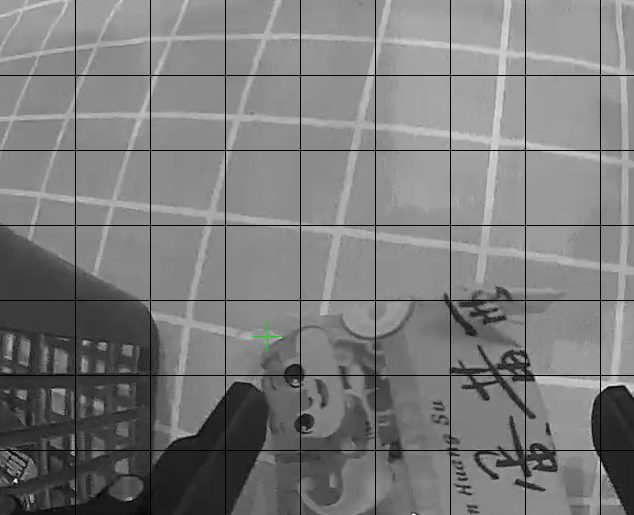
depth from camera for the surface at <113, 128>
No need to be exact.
About 0.24 m.
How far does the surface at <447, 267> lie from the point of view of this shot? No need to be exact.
About 0.19 m.
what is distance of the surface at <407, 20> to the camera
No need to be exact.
About 0.21 m.
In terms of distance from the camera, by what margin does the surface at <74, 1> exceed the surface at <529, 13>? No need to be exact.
About 0.08 m.
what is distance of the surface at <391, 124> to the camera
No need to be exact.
About 0.20 m.
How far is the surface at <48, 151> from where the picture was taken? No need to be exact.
About 0.25 m.
